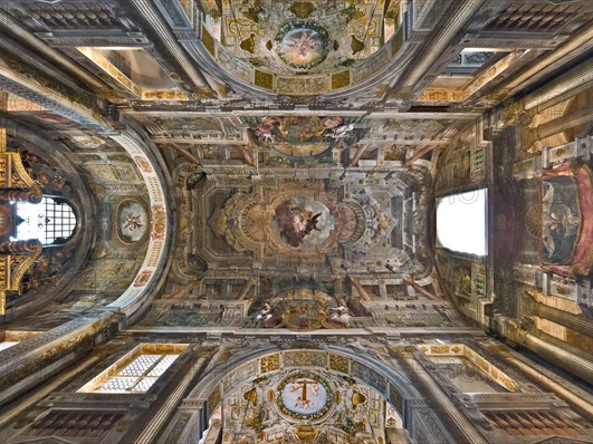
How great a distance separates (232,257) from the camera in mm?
14542

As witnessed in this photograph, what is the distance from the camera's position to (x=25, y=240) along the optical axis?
9723 millimetres

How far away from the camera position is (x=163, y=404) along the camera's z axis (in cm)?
696

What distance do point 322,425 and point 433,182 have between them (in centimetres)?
1112

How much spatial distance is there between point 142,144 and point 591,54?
41.6 ft

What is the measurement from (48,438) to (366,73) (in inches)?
453

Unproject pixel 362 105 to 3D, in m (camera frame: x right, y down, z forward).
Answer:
(2.10, -3.72, 9.38)

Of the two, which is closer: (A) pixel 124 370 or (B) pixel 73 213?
(A) pixel 124 370

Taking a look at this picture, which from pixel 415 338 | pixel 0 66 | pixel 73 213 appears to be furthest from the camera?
pixel 73 213

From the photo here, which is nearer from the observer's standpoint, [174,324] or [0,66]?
[0,66]

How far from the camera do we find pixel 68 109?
25.2 ft

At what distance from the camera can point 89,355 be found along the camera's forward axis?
8433 millimetres

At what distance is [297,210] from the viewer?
596 inches

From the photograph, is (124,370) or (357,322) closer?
(124,370)

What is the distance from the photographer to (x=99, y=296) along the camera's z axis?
36.8 feet

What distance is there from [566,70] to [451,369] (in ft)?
27.3

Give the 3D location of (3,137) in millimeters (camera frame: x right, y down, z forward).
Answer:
(-8046, -2319, 8148)

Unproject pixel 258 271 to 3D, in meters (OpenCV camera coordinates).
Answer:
(-1.78, 2.33, 13.85)

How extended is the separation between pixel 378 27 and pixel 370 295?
32.7 ft

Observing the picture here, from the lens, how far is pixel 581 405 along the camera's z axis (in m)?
6.40

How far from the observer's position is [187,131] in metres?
11.0

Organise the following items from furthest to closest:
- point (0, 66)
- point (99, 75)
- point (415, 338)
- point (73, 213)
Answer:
point (73, 213)
point (415, 338)
point (99, 75)
point (0, 66)

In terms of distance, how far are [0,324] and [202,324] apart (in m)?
5.72
